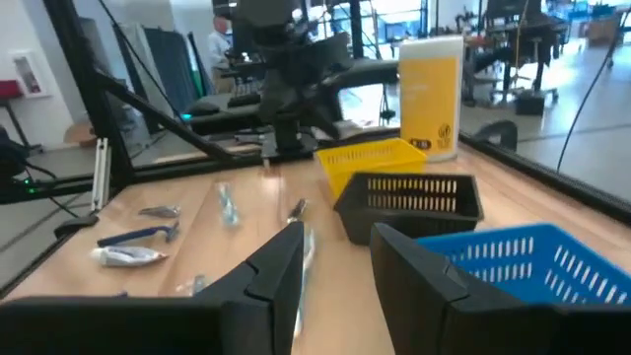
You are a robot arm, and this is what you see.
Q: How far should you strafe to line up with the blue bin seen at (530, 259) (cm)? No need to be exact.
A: 19cm to the right or so.
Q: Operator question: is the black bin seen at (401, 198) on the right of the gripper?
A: yep
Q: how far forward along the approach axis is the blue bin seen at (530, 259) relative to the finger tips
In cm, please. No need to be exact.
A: About 15cm, forward only.
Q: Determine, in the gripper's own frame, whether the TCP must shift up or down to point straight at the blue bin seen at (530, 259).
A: Move down.
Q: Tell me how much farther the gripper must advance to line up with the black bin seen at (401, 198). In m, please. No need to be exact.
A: 0.32m or so.
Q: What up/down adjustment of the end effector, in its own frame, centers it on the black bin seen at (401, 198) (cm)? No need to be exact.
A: Move the gripper 13cm down.
